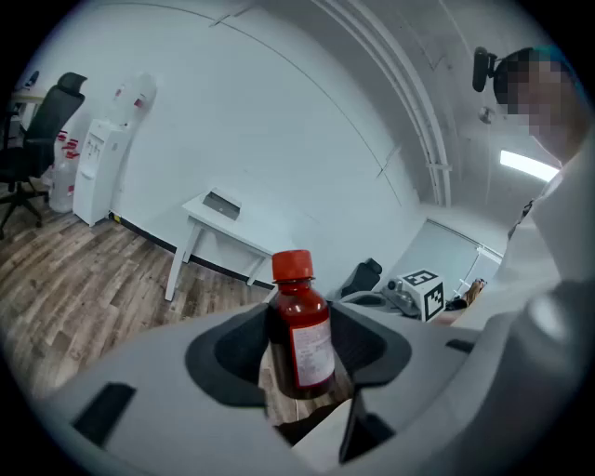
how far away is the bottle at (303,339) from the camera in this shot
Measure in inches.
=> 3.1 in
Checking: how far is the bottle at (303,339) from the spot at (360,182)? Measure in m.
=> 1.600 m
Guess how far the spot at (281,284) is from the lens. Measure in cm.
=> 9.4 cm
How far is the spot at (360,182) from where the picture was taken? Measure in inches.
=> 54.3 in
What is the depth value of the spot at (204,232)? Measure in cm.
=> 109.8 cm
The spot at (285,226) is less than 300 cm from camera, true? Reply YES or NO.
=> YES
